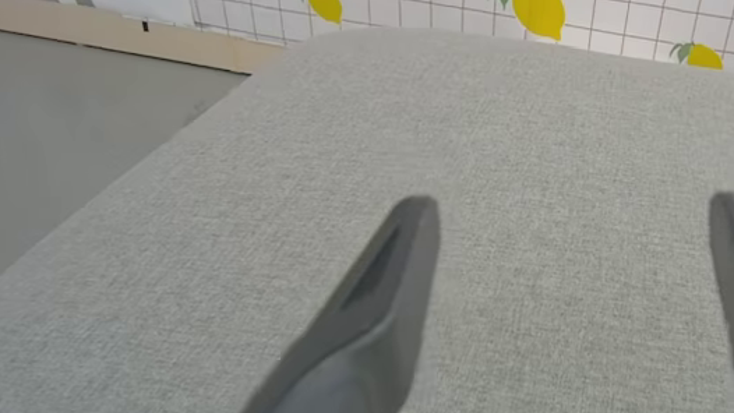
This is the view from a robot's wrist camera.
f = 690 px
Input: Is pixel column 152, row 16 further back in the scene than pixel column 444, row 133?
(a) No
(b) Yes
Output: b
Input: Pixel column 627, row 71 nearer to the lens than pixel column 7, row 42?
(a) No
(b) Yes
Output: b
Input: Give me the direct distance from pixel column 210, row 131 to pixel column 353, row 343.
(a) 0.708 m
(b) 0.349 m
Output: b
